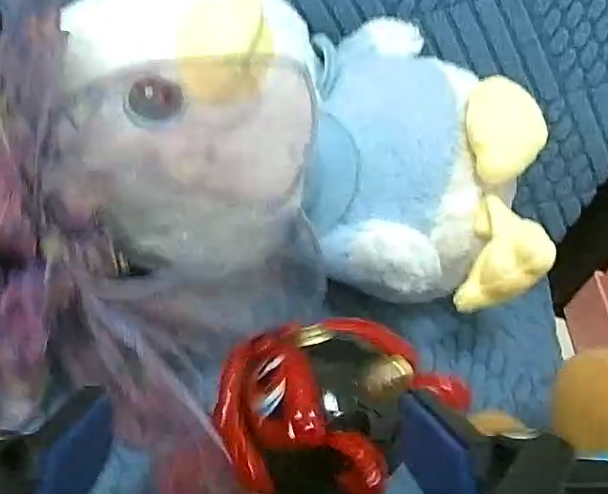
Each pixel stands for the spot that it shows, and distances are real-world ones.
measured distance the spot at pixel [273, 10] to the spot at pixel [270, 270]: 101 mm.
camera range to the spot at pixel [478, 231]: 288 mm.
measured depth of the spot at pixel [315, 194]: 273 mm.
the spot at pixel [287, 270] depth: 284 mm.
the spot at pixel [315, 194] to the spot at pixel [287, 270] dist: 33 mm.
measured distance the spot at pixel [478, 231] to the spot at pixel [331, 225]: 62 mm.
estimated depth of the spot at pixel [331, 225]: 277 mm.
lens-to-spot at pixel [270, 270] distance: 279 mm.
